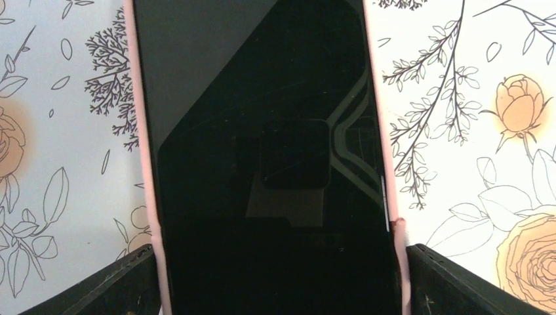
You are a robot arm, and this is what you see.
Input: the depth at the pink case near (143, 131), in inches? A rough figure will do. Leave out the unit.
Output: 4
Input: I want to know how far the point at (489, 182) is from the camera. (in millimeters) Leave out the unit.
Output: 96
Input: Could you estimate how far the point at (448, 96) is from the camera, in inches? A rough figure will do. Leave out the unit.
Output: 4
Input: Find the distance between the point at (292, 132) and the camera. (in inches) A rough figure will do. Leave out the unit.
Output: 4
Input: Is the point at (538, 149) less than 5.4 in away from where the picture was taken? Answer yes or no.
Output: yes
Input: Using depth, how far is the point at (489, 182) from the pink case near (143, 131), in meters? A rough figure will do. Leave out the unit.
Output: 0.12
